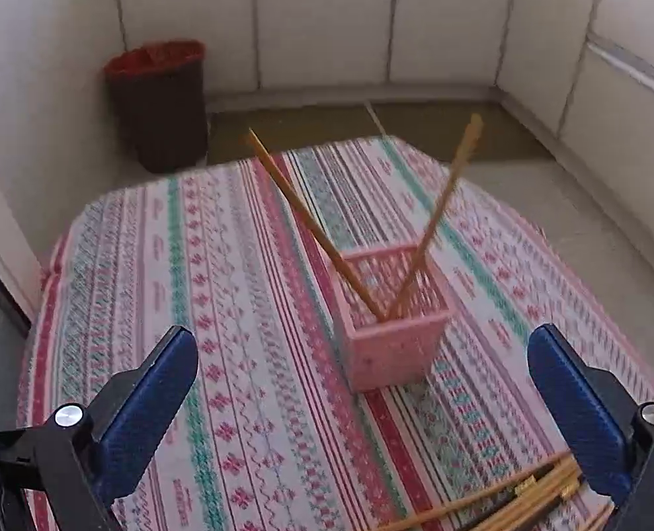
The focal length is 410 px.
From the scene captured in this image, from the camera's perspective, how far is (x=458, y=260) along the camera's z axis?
0.433m

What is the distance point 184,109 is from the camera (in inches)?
35.56

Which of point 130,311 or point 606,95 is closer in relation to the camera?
point 130,311

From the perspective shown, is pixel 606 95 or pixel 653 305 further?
pixel 606 95

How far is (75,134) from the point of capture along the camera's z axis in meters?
0.710

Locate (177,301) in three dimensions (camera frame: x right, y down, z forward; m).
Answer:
(-0.153, 0.040, 0.398)

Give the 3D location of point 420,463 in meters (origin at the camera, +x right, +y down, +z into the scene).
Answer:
(0.069, 0.157, 0.287)

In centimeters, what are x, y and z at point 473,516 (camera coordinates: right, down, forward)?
(10.4, 19.5, 25.3)

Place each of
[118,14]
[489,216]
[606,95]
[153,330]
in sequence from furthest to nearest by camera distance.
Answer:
[118,14], [606,95], [489,216], [153,330]

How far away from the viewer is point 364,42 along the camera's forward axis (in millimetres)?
1077

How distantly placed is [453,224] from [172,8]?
38.42 inches

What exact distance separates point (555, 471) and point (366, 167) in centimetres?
43.2

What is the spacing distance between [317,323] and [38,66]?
0.657 meters

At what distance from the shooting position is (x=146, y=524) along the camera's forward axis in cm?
24.7

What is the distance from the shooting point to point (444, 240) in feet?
1.496

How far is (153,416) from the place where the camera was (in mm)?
86

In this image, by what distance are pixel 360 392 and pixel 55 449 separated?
0.291 m

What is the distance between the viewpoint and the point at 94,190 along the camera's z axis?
817 millimetres

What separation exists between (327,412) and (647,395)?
31.0 cm

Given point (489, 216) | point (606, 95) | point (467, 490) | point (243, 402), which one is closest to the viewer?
point (467, 490)

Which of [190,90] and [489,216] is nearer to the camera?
[489,216]

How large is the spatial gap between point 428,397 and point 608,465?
0.907ft

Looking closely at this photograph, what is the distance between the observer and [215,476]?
281mm
